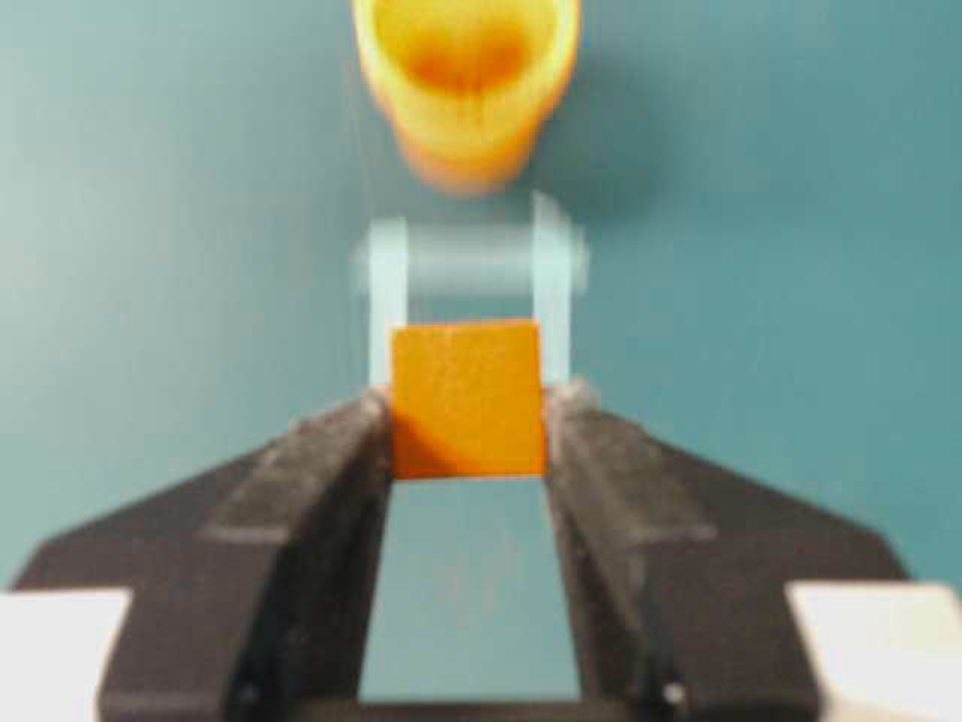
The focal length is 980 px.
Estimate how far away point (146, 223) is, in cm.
30.4
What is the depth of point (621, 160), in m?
0.311
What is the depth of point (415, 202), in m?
0.307
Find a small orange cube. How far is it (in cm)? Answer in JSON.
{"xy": [466, 387], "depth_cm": 15.4}
